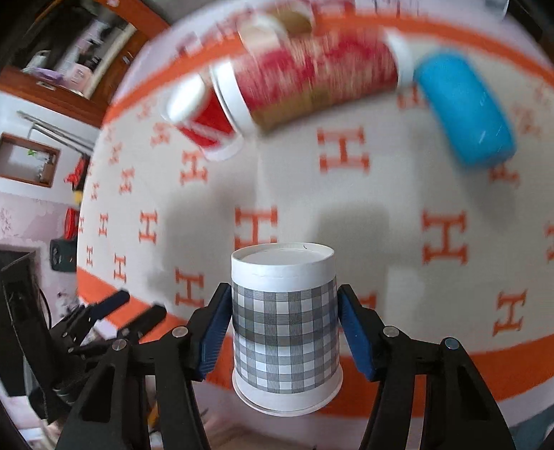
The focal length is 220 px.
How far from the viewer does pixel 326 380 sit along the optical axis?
90 millimetres

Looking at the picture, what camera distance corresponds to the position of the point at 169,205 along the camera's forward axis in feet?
0.817

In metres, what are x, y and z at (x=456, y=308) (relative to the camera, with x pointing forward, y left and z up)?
(0.126, -0.149, -0.068)

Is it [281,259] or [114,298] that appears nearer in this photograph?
[281,259]

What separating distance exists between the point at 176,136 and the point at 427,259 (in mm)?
327

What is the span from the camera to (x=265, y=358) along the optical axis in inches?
3.45

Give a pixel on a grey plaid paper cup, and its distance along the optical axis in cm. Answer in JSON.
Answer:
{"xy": [285, 322], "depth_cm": 8.6}

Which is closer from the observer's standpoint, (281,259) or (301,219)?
(281,259)

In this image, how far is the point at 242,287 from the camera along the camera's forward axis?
0.097m

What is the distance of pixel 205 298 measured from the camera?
211 millimetres

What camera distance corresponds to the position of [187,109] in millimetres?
160

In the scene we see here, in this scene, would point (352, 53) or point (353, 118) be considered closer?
point (352, 53)

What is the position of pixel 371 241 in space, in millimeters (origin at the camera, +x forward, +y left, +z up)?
(163, -75, -13)

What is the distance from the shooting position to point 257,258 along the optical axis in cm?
10.4

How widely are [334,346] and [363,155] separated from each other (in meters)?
0.153

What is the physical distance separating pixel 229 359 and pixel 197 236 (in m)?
0.135

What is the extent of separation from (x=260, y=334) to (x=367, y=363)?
4.8 centimetres

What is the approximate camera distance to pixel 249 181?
21.1 centimetres
